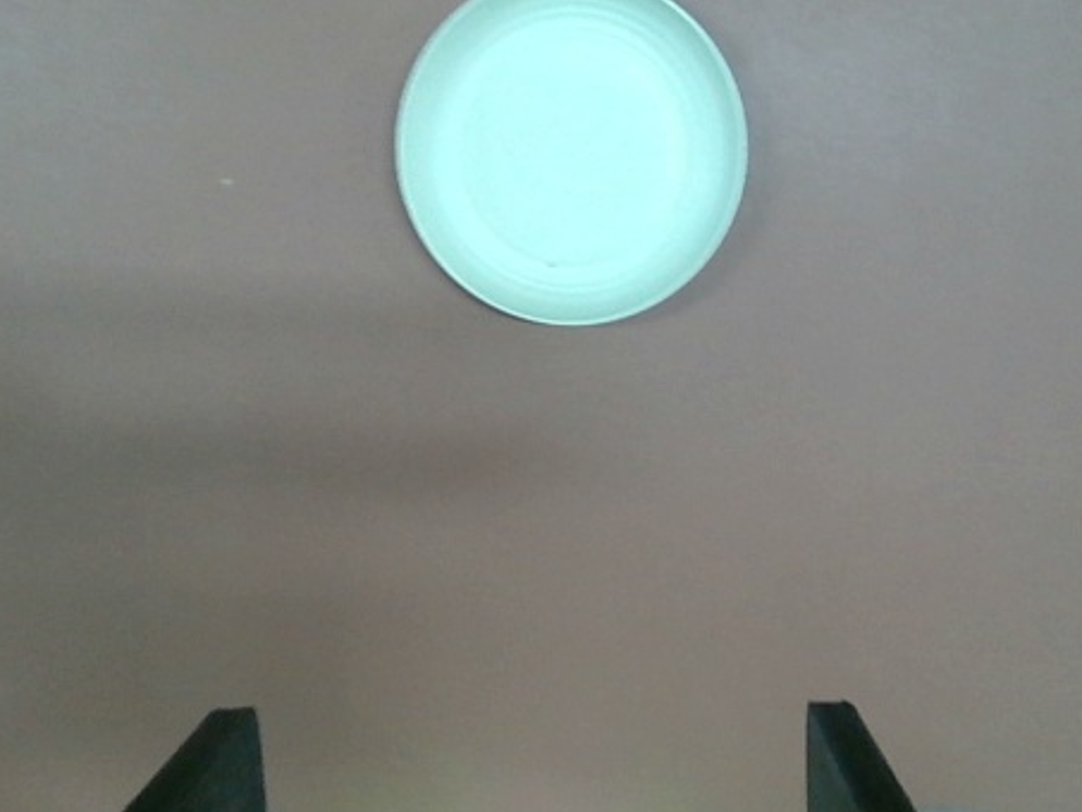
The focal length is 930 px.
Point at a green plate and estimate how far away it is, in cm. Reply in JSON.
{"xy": [572, 144], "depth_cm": 61.6}
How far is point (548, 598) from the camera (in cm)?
69.6
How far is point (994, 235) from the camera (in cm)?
63.0
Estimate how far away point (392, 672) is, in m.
0.711
